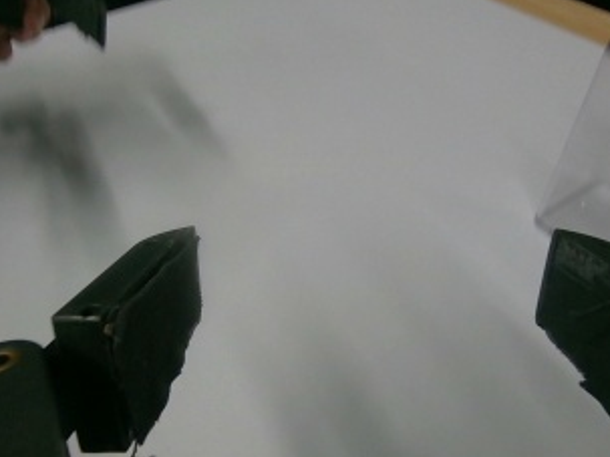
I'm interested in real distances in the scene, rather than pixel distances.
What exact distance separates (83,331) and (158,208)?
0.227 m

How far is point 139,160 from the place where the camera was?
12.31 inches

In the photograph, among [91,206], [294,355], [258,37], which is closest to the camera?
[294,355]

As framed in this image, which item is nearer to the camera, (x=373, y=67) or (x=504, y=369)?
(x=504, y=369)

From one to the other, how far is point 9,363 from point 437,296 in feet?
0.617

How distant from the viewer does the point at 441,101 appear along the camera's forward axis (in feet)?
1.043

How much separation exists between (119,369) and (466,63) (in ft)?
1.178

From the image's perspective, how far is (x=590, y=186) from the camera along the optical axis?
19.8cm

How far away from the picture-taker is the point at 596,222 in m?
0.205

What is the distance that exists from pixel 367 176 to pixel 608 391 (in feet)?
0.698

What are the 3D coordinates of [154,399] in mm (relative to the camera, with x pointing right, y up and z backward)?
(-25, -29, -74)

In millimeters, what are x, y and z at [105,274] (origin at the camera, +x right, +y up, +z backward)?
(-33, -8, -74)

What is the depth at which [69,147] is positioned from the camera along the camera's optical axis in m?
0.331

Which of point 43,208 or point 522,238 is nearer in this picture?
point 522,238

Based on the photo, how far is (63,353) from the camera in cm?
6.5

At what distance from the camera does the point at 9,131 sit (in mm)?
355

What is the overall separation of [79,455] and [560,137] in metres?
0.319

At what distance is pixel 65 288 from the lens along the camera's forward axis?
0.808ft

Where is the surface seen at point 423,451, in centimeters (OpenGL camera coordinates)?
(4.8, -8.9, -17.1)

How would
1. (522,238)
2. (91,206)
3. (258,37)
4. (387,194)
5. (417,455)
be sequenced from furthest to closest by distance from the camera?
(258,37) > (91,206) > (387,194) > (522,238) > (417,455)

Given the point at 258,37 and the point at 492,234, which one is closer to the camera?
the point at 492,234

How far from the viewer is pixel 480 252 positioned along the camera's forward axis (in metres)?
0.230

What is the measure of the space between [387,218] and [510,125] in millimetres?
120
